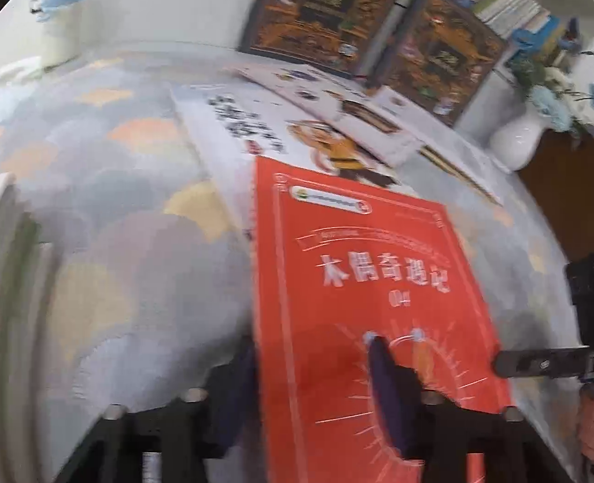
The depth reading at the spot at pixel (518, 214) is 33.1 centimeters.
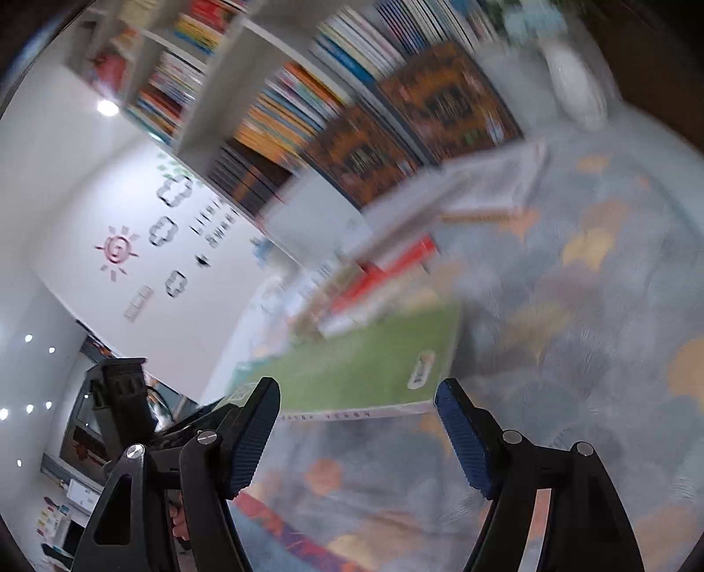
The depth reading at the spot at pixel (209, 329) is 160.7 centimeters.
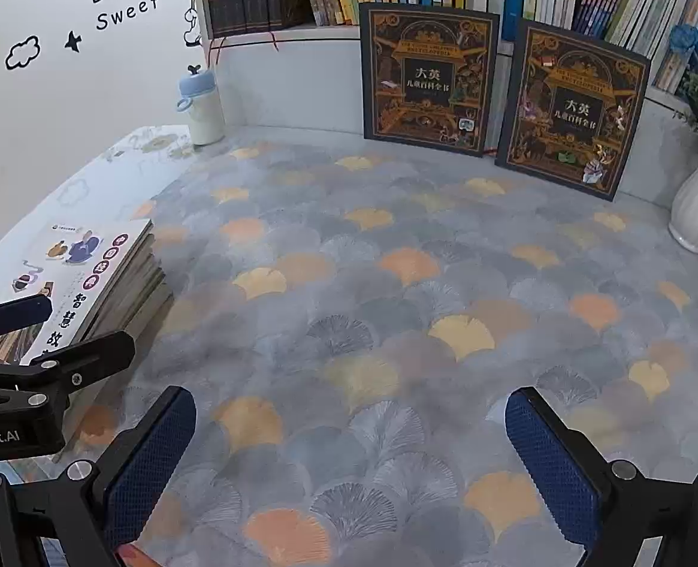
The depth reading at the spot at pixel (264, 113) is 63.1 centimeters.
